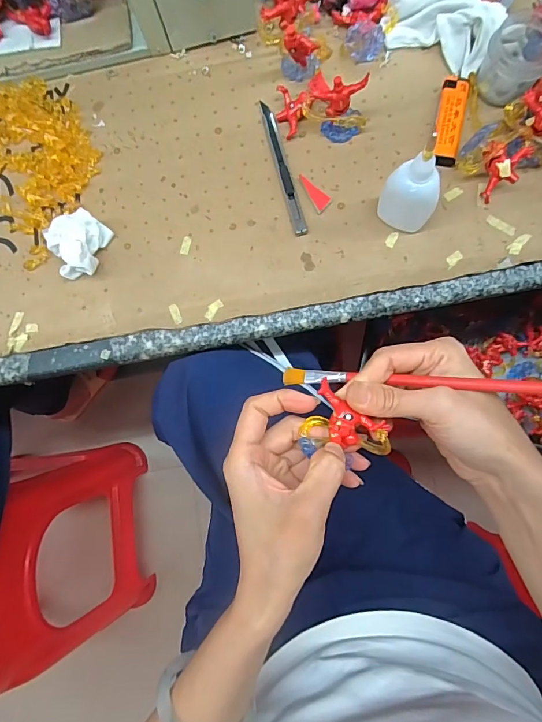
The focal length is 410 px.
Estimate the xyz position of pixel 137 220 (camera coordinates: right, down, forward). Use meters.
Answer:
(-0.128, -0.134, 0.393)

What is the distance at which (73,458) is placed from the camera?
1.027 metres

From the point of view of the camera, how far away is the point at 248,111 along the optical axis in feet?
1.316

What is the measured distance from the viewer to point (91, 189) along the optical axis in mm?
401

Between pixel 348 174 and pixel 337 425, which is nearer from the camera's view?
pixel 337 425

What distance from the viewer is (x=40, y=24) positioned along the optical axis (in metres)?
0.399

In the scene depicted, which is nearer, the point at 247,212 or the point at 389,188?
the point at 389,188

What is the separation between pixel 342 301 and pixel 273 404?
0.485 feet

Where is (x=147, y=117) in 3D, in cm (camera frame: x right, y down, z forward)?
(-12.4, -24.4, 41.2)

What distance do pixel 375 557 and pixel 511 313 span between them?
37.8 cm

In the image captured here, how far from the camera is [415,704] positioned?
9.85 inches

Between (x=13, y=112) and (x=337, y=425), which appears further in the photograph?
(x=13, y=112)

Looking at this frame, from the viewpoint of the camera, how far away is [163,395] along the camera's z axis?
40.8 centimetres

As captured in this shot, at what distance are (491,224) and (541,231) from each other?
0.042m

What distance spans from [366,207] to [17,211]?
0.338 meters

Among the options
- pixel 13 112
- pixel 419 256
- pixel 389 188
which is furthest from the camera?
pixel 13 112

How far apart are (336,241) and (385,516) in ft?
0.910

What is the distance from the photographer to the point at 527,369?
579 millimetres

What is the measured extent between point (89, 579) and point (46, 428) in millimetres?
422

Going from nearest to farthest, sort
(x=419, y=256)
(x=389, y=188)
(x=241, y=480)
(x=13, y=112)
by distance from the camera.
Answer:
1. (x=241, y=480)
2. (x=389, y=188)
3. (x=419, y=256)
4. (x=13, y=112)

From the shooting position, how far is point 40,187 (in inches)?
15.73

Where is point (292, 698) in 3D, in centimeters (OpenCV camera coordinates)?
(1.6, 25.7, 31.3)

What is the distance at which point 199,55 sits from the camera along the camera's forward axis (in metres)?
0.417
